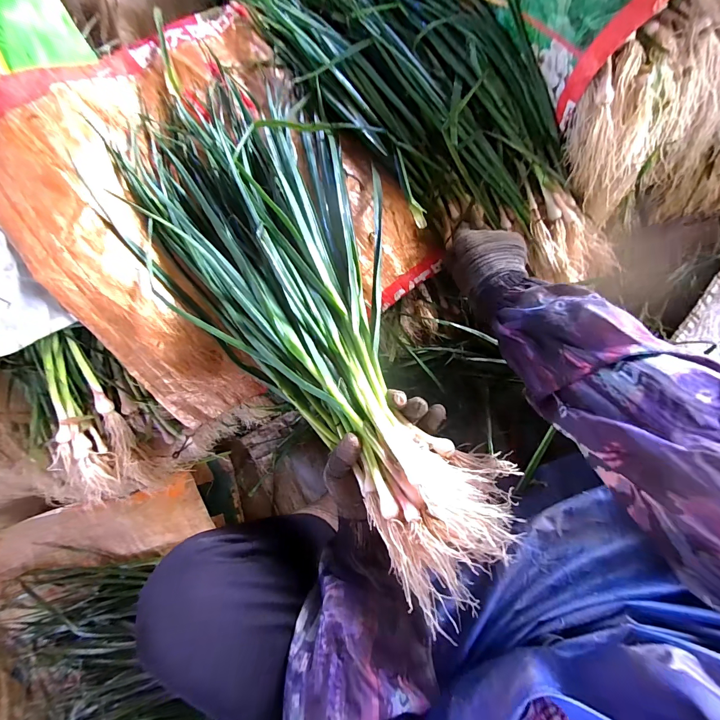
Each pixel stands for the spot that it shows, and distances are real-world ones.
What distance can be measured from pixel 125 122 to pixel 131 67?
10.7 centimetres

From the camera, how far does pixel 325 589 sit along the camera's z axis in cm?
31.5

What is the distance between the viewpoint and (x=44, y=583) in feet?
2.446

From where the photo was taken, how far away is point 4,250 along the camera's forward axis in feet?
1.347

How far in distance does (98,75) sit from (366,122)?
38.8 cm

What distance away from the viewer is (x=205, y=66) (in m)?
0.521

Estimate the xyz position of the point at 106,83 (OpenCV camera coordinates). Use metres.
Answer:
(-0.358, -0.391, 0.490)

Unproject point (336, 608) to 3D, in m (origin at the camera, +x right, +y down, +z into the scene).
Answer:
(-0.021, 0.218, 0.304)

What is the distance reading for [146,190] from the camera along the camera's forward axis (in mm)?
456

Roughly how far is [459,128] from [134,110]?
1.491ft

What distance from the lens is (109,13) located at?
74.8 centimetres

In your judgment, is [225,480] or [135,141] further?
[225,480]

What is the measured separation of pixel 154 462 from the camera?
48.5cm

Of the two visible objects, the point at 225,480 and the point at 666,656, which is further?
the point at 225,480

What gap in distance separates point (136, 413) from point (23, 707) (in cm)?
86.9

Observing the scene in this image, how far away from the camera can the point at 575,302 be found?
1.006 ft

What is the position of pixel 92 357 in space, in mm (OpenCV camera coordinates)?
(-340, -3, 440)

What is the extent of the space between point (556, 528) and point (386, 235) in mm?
409

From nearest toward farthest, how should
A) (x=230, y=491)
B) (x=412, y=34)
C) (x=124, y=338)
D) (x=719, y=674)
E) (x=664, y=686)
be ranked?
(x=664, y=686)
(x=719, y=674)
(x=124, y=338)
(x=412, y=34)
(x=230, y=491)

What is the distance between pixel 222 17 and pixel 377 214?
479 millimetres

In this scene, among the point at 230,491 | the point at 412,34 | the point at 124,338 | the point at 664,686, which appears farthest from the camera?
the point at 230,491

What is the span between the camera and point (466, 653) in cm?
33.4
